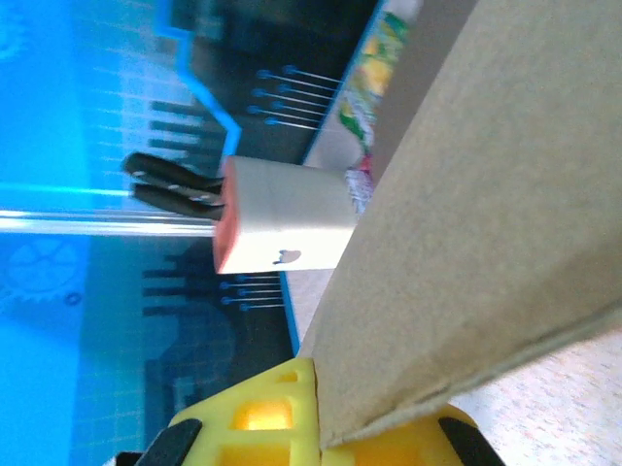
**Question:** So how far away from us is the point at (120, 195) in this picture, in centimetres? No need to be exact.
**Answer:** Roughly 80 cm.

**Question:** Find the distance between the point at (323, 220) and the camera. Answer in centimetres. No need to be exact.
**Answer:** Its depth is about 50 cm.

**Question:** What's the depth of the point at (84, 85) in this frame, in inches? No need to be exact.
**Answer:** Roughly 23 in from the viewpoint.

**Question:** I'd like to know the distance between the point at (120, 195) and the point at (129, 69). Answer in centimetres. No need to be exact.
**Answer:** Around 31 cm.

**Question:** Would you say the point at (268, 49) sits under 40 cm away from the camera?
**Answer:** no

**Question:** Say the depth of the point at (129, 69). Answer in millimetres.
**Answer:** Depth: 576 mm.

